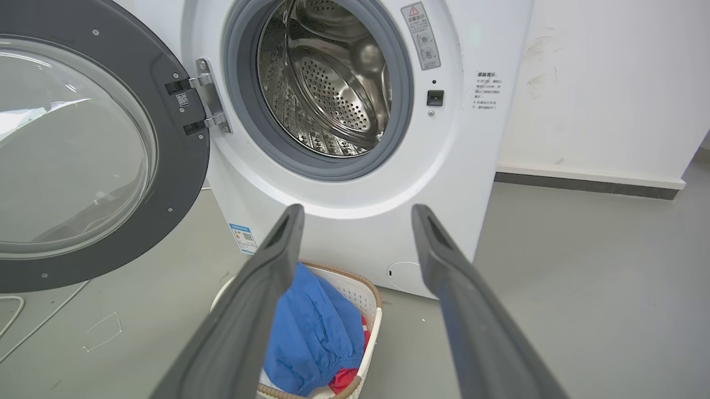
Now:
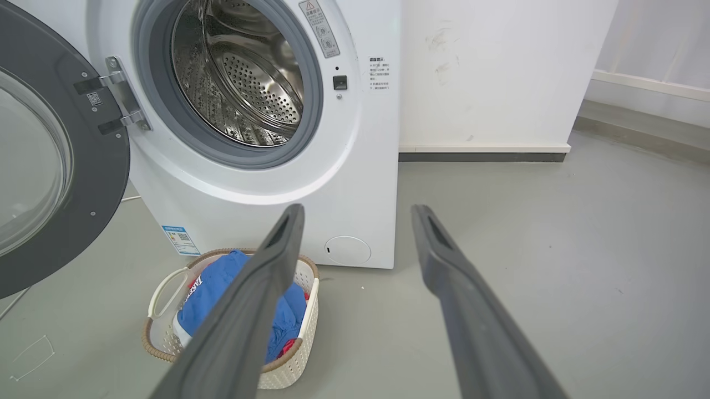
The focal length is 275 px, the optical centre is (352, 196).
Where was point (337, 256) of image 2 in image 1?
[398, 280]
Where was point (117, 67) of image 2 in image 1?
[206, 70]
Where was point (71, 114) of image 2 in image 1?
[161, 114]
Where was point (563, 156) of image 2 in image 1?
[675, 193]
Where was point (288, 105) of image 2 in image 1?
[360, 112]
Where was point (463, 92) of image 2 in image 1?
[558, 109]
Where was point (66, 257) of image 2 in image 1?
[142, 249]
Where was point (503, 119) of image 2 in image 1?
[604, 143]
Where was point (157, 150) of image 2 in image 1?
[234, 152]
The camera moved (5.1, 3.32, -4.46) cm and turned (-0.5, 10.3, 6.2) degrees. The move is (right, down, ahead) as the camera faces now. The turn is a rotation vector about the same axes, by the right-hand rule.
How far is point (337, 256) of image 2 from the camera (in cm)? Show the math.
In image 1: (398, 280)
Lens distortion: small
Corrected for the turn = (398, 280) rotated by (0.5, -10.3, -6.2) degrees = (357, 273)
Parallax in x = 357 - 337 = 20 px
Pixels from centre = 357 - 352 = 5 px
Depth = (focal length * move right - pixels from centre * move ahead) / parallax = (275 * 5.1 - 5 * (-4.46)) / 20 = (1402.5 - (-22.3)) / 20 = 1424.8 / 20 = 71.2 cm
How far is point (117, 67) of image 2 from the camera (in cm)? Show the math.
In image 1: (206, 70)
Lens distortion: small
Corrected for the turn = (206, 70) rotated by (0.5, -10.3, -6.2) degrees = (119, 72)
Parallax in y = 72 - 67 = 5 px, too small to triangulate
Depth by eye ~ 48.9 cm
